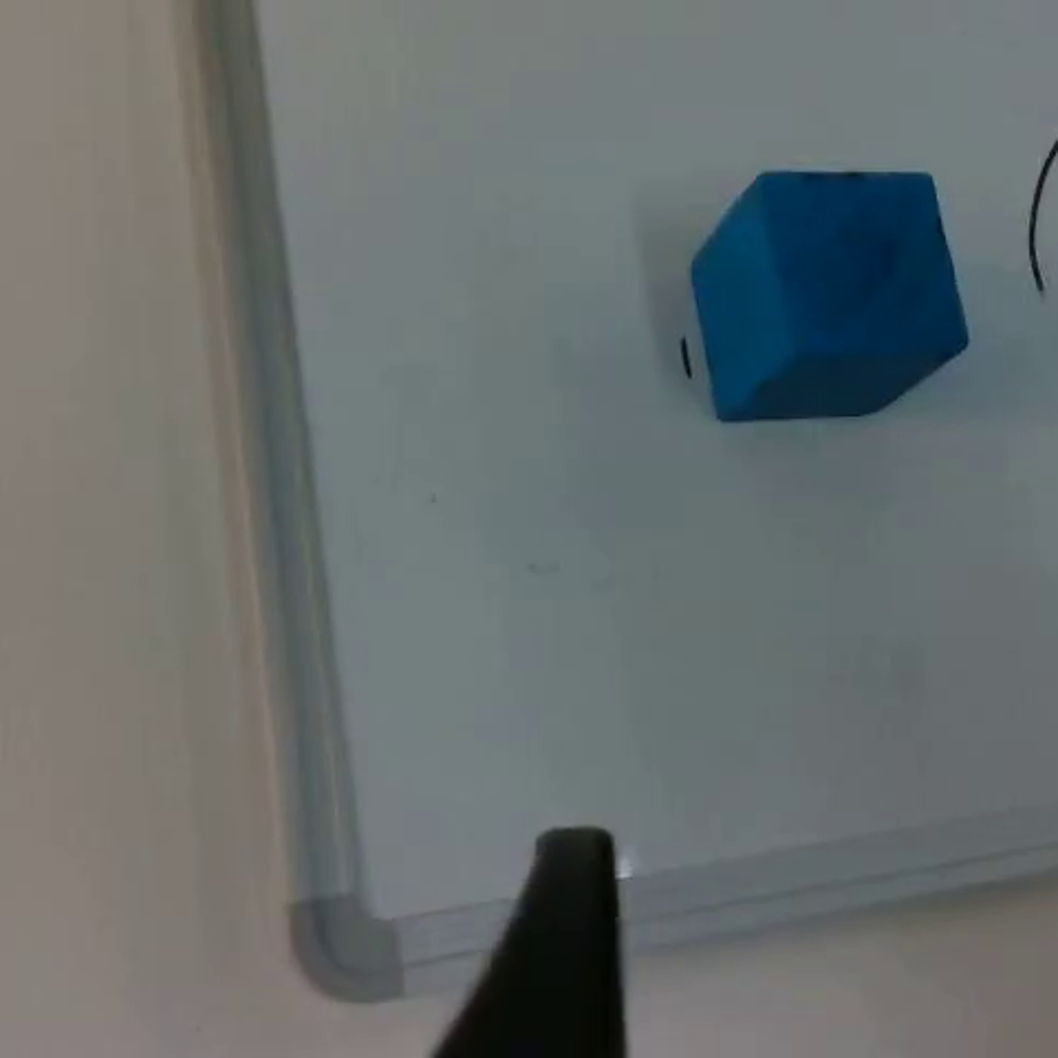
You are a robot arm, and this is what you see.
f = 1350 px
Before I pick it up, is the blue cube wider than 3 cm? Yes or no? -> Yes.
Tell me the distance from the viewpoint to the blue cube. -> Around 33.0 cm.
